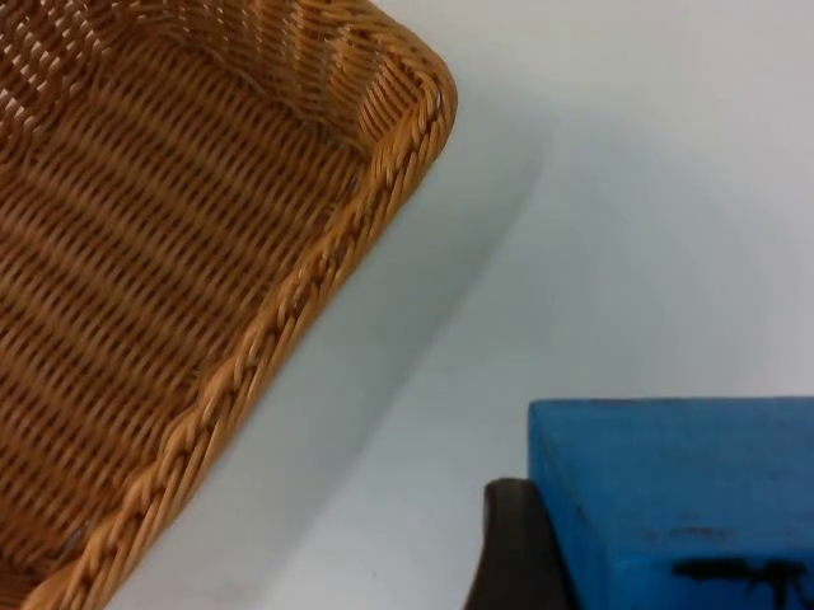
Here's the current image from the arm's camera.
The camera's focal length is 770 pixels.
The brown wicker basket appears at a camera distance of 0.35 meters.
